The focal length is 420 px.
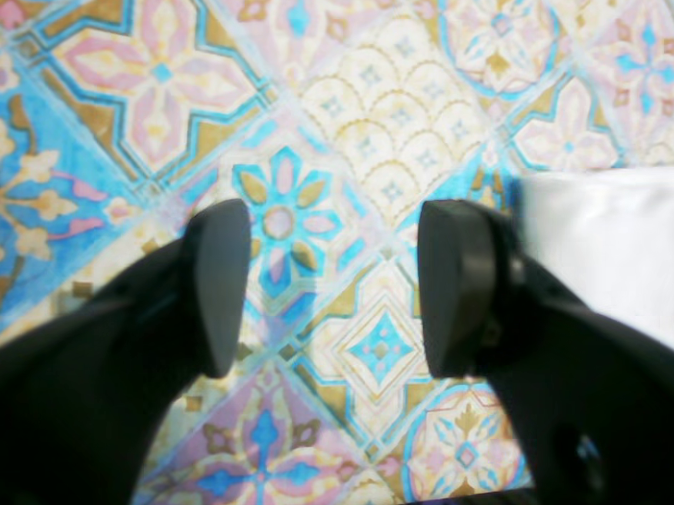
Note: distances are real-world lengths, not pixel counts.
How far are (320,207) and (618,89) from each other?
0.235 m

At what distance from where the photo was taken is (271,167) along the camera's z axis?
0.215 m

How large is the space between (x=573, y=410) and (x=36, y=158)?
21.7 centimetres

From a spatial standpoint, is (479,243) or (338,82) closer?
(479,243)

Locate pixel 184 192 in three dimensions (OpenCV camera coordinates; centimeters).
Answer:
(-7.3, -2.9, 20.3)

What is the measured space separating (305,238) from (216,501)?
0.456 feet

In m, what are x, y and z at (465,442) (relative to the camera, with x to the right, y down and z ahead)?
(0.078, 0.115, 0.251)

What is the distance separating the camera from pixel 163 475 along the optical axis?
202 mm

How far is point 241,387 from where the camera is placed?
21.3 centimetres

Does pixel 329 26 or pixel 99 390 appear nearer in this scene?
pixel 99 390

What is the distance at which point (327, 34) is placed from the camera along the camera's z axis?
0.733 ft

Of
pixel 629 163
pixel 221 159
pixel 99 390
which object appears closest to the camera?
pixel 99 390

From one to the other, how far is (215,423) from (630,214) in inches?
11.33

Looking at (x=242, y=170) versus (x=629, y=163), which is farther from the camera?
(x=629, y=163)

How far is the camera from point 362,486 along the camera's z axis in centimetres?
23.1

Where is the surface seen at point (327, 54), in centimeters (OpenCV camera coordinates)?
(-0.5, -10.6, 22.4)

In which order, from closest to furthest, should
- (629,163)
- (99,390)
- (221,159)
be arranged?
(99,390) → (221,159) → (629,163)

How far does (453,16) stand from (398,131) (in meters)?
0.081

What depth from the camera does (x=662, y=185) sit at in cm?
28.9

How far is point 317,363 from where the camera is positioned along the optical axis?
22.5 cm

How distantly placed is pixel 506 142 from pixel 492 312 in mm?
212

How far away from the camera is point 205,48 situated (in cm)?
20.5

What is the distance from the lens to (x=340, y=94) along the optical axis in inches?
8.90
